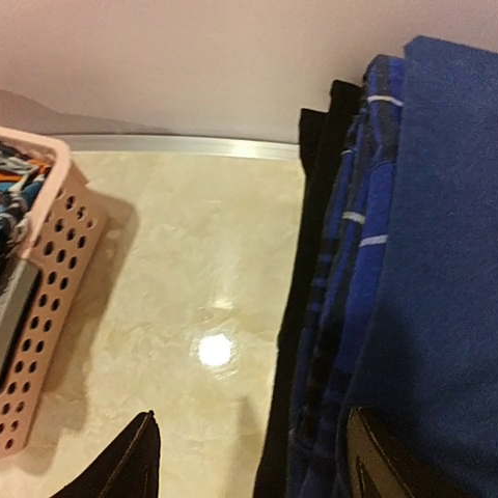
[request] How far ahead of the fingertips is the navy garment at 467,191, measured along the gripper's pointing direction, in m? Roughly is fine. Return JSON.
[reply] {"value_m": 0.04}
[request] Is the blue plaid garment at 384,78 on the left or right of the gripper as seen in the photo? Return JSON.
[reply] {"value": "right"}
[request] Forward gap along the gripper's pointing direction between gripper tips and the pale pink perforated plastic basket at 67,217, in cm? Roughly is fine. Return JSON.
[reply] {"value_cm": 11}
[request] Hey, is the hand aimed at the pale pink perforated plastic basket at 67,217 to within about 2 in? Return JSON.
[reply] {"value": false}
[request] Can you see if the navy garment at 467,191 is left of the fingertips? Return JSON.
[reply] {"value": false}
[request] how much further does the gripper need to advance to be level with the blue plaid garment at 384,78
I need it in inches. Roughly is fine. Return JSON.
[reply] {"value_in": 3}
